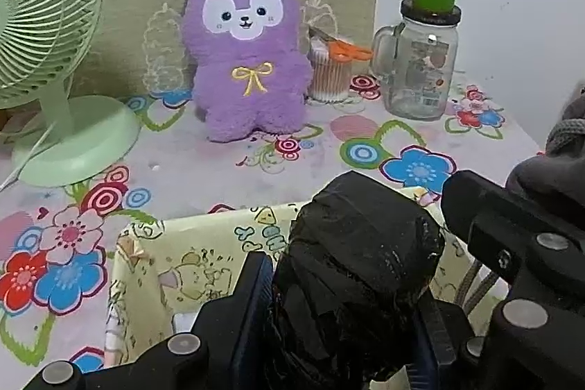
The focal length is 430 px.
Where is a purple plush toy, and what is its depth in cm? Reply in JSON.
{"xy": [247, 51], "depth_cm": 44.3}
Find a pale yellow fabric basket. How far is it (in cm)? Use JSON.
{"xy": [185, 259], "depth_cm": 24.8}
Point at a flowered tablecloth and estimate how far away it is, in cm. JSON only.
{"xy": [46, 225], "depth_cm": 35.0}
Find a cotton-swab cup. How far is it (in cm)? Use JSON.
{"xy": [330, 72], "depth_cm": 52.8}
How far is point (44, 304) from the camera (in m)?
0.281
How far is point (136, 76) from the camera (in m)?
0.543
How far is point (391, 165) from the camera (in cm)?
44.9
